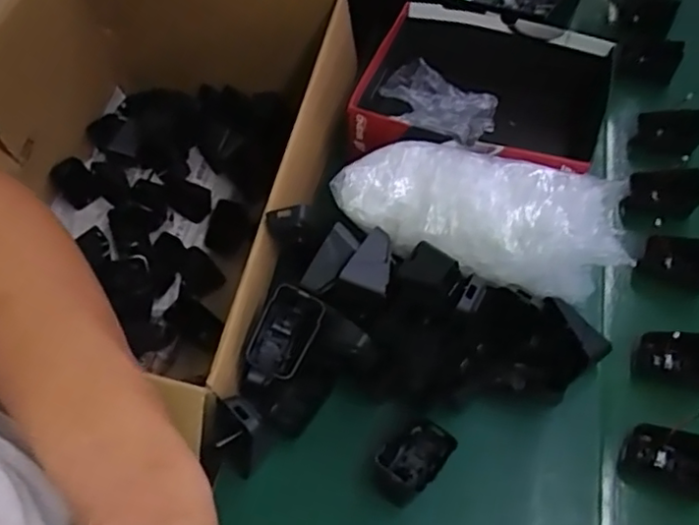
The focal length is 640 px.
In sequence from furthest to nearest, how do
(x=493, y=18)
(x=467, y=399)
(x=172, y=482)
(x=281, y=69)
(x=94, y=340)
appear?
1. (x=281, y=69)
2. (x=493, y=18)
3. (x=467, y=399)
4. (x=94, y=340)
5. (x=172, y=482)

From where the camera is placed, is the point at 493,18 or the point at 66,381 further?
the point at 493,18

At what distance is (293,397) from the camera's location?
55.3 centimetres

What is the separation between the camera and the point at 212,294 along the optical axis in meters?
0.832

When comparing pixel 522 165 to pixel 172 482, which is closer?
pixel 172 482

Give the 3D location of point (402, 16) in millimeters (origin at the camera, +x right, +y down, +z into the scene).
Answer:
(61, -284, 738)

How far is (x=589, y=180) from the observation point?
545 millimetres

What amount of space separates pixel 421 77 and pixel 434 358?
13.24 inches

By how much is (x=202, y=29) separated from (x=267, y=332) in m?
0.521

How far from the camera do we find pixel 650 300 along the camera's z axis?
24.99 inches

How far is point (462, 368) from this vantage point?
55.3 centimetres

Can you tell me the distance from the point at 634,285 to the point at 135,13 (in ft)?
2.332

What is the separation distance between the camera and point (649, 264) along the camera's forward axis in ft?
2.122

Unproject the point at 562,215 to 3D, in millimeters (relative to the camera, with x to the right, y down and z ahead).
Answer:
(177, -39, 533)

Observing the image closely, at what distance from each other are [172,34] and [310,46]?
0.730ft

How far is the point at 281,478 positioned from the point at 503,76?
489 mm

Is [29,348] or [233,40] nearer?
[29,348]

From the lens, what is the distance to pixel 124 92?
932mm

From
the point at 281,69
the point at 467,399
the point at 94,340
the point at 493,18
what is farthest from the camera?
the point at 281,69

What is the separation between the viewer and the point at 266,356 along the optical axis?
52.8cm

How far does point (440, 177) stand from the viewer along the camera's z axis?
558 mm

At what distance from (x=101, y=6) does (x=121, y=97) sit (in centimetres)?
13.4

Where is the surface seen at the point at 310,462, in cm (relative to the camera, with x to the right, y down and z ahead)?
(-3.1, 15.9, 50.9)
